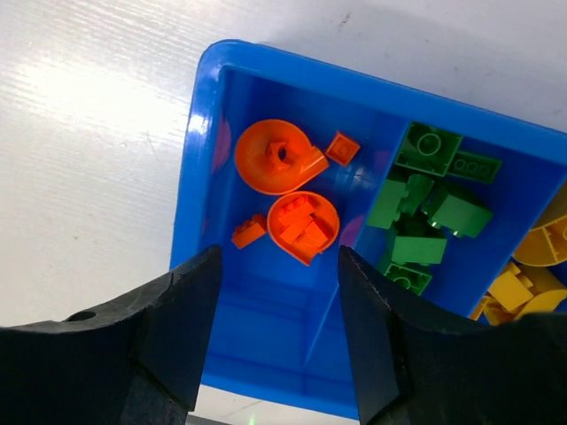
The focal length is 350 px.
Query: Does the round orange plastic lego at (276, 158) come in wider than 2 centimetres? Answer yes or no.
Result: Yes
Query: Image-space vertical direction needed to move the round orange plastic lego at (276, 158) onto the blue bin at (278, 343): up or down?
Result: Down
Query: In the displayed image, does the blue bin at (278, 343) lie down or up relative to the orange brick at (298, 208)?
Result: Down
